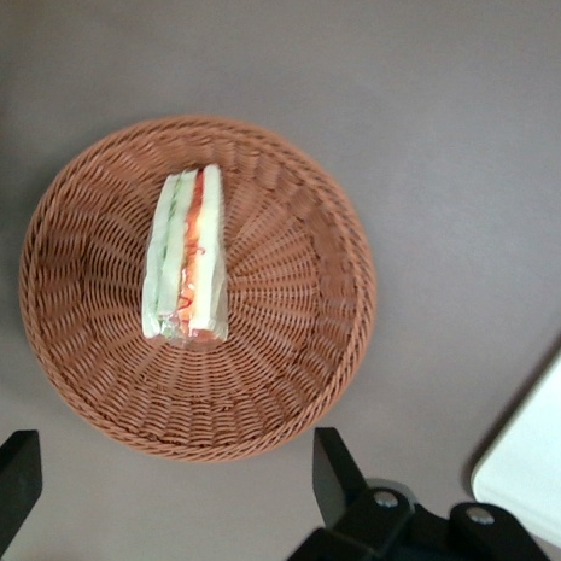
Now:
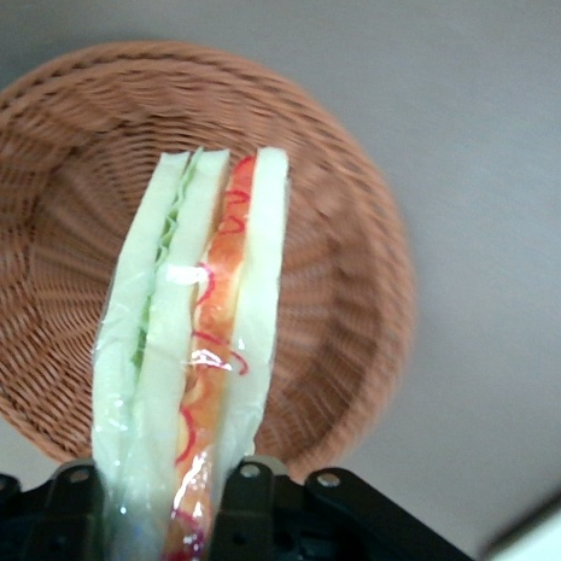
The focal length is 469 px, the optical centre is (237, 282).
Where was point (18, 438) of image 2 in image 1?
[76, 447]
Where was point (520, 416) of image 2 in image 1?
[467, 349]
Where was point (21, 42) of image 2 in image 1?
[69, 130]
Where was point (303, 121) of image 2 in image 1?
[281, 154]
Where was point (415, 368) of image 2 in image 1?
[385, 325]
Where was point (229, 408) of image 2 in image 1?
moved
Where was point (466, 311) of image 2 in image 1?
[412, 276]
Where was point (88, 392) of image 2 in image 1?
[139, 388]
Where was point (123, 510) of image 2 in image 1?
moved
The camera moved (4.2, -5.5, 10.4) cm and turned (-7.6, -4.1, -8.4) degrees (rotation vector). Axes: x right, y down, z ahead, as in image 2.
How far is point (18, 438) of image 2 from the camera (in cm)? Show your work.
In image 1: (76, 447)
Lens distortion: small
Corrected for the turn = (76, 447) rotated by (7.6, 4.1, 8.4) degrees = (101, 356)
Shift in x = 101 - 18 = 83 px
Pixels from centre = 101 - 237 = -136 px
Depth = (focal length * move right - pixels from centre * move ahead) / shift = (469 * 4.2 - (-136) * 10.4) / 83 = (1969.8 - (-1414.4)) / 83 = 3384.2 / 83 = 40.8 cm
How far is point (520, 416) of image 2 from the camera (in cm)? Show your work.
In image 1: (467, 349)
Lens distortion: small
Corrected for the turn = (467, 349) rotated by (7.6, 4.1, 8.4) degrees = (498, 324)
Shift in y = 324 - 416 = -92 px
Pixels from centre = 324 - 282 = 42 px
Depth = (focal length * move down - pixels from centre * move ahead) / shift = (469 * (-5.5) - 42 * 10.4) / (-92) = (-2579.5 - 436.8) / (-92) = -3016.3 / (-92) = 32.8 cm
